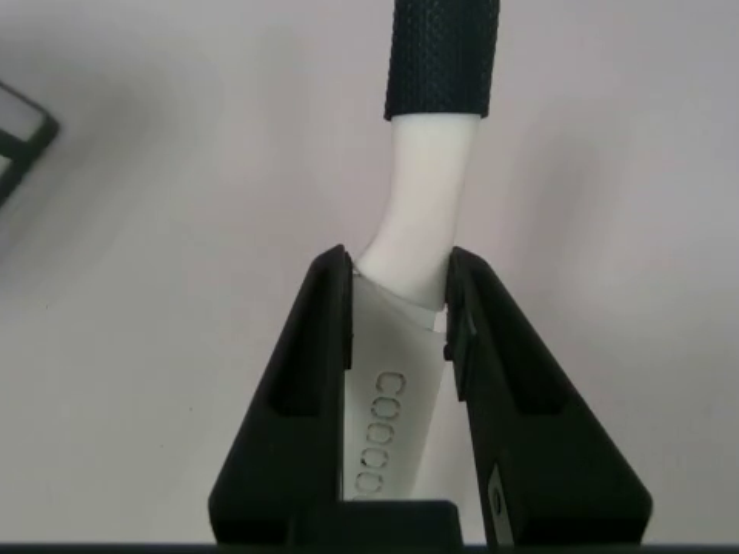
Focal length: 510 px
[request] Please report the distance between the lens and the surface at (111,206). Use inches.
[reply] 9.1 in.
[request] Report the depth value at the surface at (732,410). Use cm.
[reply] 18.5 cm.
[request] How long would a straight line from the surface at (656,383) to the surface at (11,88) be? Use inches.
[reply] 12.8 in.
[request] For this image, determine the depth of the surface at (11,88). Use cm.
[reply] 25.1 cm.
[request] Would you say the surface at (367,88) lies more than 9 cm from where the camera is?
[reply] Yes.
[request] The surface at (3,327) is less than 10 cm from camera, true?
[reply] No.
